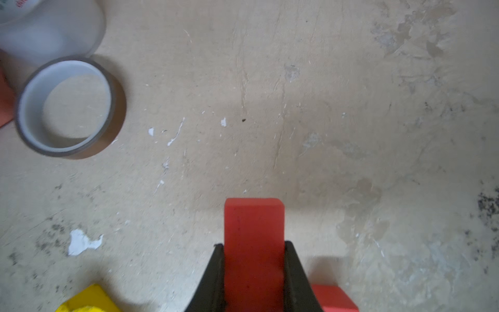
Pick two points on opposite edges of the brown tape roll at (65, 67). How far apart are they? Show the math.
Actual size ≈ 9.1 cm
Opposite edges: (65, 157), (77, 56)
Apparent size = √((77 − 65)² + (157 − 56)²) = 102 px
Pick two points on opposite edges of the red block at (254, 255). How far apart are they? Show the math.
Actual size ≈ 2.8 cm
Opposite edges: (224, 255), (283, 255)
Apparent size = 283 − 224 = 59 px
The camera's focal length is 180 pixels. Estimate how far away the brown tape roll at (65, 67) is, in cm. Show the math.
Distance = focal length × actual size ÷ apparent size = 180 × 9.1 ÷ 102 = 16.1 cm
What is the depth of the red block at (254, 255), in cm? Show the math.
Distance = focal length × actual size ÷ apparent size = 180 × 2.8 ÷ 59 = 8.5 cm
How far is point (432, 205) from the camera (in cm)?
16.3
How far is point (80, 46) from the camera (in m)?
0.175
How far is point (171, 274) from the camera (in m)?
0.154
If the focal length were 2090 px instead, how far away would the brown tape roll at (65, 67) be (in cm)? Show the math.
Distance = focal length × actual size ÷ apparent size = 2090 × 9.1 ÷ 102 = 186.5 cm
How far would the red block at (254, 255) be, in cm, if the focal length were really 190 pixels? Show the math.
Distance = focal length × actual size ÷ apparent size = 190 × 2.8 ÷ 59 = 9.0 cm
